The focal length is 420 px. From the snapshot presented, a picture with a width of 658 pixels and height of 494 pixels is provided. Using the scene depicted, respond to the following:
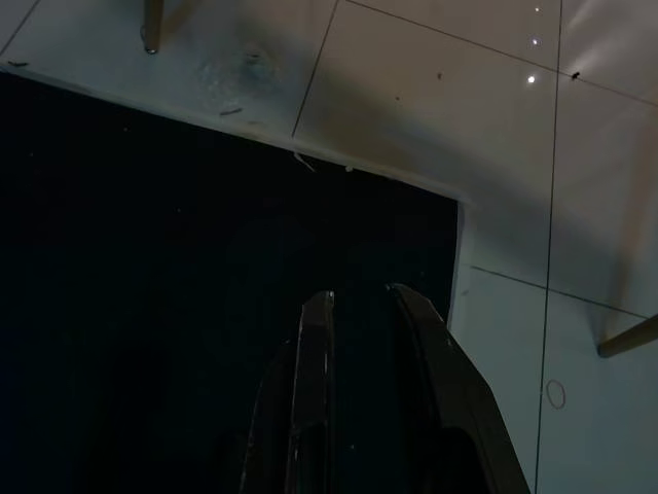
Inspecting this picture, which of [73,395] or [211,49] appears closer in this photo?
[73,395]

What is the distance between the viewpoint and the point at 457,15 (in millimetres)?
1019

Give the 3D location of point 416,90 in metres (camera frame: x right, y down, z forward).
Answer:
(0.200, -0.343, 0.935)

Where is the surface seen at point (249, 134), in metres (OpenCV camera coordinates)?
(-0.157, -0.219, 0.840)

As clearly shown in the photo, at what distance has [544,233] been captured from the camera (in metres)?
0.877

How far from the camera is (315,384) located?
0.245 feet

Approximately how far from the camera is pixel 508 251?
2.795 ft

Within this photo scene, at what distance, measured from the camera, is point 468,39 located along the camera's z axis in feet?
3.281

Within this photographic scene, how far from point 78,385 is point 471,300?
0.688 m

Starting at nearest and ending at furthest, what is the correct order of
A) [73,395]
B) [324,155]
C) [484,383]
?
[484,383]
[73,395]
[324,155]

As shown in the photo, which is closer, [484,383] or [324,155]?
[484,383]

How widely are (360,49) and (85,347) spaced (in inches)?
31.90

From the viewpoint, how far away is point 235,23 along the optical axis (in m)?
0.928

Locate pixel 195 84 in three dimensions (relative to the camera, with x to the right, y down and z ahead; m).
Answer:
(-0.271, -0.326, 0.862)

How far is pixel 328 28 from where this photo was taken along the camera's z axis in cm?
95.8

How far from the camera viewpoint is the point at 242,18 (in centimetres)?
93.4

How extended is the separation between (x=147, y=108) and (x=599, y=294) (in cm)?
99.0

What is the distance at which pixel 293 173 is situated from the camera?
826 mm

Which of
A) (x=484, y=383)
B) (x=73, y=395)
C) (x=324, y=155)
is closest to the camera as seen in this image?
(x=484, y=383)

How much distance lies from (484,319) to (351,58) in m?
0.629

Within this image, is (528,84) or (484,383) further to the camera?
(528,84)

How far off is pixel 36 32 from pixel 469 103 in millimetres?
913

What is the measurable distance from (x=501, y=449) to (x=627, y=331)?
0.938 m
